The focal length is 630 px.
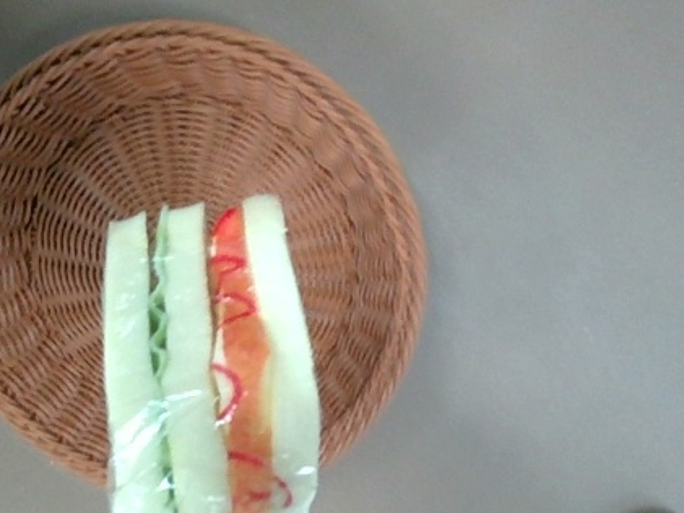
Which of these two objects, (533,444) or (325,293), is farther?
(533,444)

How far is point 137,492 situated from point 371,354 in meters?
0.29

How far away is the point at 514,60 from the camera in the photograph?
1.352 feet

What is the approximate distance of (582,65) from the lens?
0.41m

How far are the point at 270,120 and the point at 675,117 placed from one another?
25.6cm

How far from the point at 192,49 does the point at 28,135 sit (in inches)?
4.50

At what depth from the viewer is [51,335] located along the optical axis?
416 millimetres

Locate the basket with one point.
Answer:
[31,205]

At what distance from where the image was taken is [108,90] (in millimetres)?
375

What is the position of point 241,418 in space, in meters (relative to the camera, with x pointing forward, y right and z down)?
(0.126, -0.021, 0.033)

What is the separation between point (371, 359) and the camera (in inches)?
15.74

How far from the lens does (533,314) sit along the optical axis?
1.445ft

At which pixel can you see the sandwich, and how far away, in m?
(210, 432), 0.123 m

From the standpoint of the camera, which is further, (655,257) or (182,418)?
(655,257)

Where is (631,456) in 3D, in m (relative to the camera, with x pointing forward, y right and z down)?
(0.462, 0.209, 0.146)

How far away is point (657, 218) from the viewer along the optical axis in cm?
43.3

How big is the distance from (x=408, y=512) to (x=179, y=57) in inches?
13.78

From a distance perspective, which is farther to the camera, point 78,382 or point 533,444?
point 533,444

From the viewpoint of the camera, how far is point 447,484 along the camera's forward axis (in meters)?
0.46
